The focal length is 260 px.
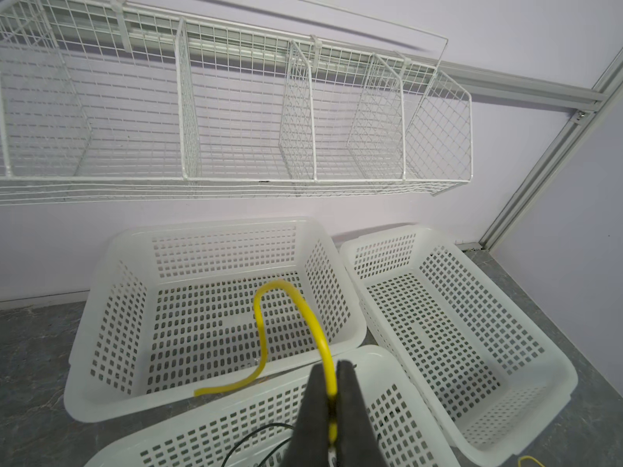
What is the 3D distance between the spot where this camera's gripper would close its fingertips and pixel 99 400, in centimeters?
32.7

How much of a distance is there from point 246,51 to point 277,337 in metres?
0.391

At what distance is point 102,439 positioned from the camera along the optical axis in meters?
0.340

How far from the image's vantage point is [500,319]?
464 mm

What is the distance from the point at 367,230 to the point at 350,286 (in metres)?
0.217

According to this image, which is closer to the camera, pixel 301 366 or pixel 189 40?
pixel 189 40

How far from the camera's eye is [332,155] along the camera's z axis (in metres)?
0.448

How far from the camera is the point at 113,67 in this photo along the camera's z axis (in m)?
0.296

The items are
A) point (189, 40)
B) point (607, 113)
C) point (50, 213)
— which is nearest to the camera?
point (189, 40)

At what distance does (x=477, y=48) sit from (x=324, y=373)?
502 mm

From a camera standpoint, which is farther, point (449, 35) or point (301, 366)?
point (449, 35)

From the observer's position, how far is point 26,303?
17.88 inches

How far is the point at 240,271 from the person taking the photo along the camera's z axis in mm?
530

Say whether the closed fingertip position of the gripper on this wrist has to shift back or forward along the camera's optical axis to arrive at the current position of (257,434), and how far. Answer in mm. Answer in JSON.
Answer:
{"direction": "forward", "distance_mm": 238}

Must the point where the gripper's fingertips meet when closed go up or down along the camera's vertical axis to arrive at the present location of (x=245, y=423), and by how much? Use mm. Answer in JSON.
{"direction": "down", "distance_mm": 160}

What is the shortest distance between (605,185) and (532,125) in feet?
0.641

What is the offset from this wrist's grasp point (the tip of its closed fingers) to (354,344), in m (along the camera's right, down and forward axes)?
(0.056, 0.091, 0.261)

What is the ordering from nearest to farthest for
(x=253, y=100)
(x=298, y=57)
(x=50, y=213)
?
1. (x=298, y=57)
2. (x=253, y=100)
3. (x=50, y=213)

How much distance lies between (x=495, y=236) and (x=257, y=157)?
712 millimetres

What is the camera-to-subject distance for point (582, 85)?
1.616ft

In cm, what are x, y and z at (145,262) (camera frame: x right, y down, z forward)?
(-27.7, 4.5, 46.0)

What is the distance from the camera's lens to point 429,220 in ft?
2.122

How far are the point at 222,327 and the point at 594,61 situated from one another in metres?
0.820

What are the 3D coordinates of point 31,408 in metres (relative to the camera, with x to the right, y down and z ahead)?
(-0.348, 0.204, 0.353)

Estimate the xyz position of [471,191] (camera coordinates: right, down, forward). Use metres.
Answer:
(0.392, -0.097, 0.617)

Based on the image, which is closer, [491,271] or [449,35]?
[449,35]

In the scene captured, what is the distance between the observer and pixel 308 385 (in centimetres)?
8.0
